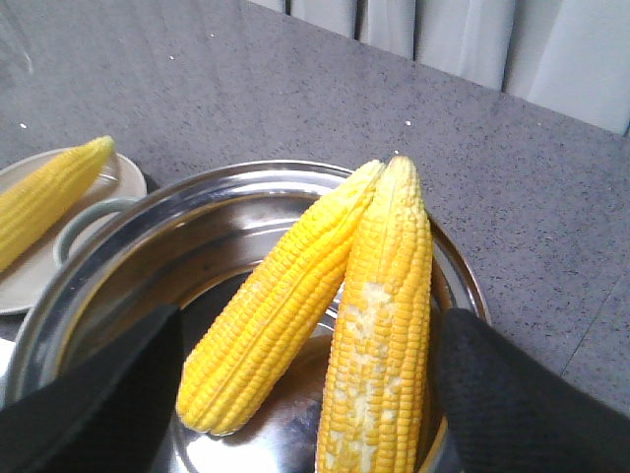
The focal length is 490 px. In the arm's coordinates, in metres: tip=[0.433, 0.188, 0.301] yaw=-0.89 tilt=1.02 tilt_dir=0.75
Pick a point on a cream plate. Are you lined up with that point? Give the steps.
Cream plate: at (27, 276)
Going straight down, the gripper lands at: (339, 467)
Offset right in the picture ≈ -0.283 m
Offset up in the picture ≈ 0.181 m
Picture right, in the arm's axes = (cos(yaw), sin(yaw)) = (cos(-0.89), sin(-0.89)) = (0.629, -0.777)
Picture up, in the arm's axes = (-sin(yaw), cos(yaw)) = (0.777, 0.629)
Move = offset right × picture right + offset up × picture up = -0.283 × (0.629, -0.777) + 0.181 × (0.777, 0.629) = (-0.037, 0.334) m
New position = tip + move = (0.433, 0.188) + (-0.037, 0.334) = (0.396, 0.522) m
Distance to move = √((-0.037)² + 0.334²) = 0.336 m
Lined up (within 0.02 m)? 0.336 ≥ 0.02, so no
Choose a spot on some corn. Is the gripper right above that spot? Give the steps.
Corn: at (368, 433)
Going straight down, the gripper lands at: (339, 467)
Offset right in the picture ≈ 0.014 m
Offset up in the picture ≈ 0.013 m
Picture right, in the arm's axes = (cos(yaw), sin(yaw)) = (cos(-0.89), sin(-0.89)) = (0.629, -0.777)
Picture up, in the arm's axes = (-sin(yaw), cos(yaw)) = (0.777, 0.629)
Move = offset right × picture right + offset up × picture up = 0.014 × (0.629, -0.777) + 0.013 × (0.777, 0.629) = (0.019, -0.003) m
New position = tip + move = (0.433, 0.188) + (0.019, -0.003) = (0.452, 0.185) m
Distance to move = √(0.019² + (-0.003)²) = 0.019 m
Lined up (within 0.02 m)? 0.019 < 0.02, so yes
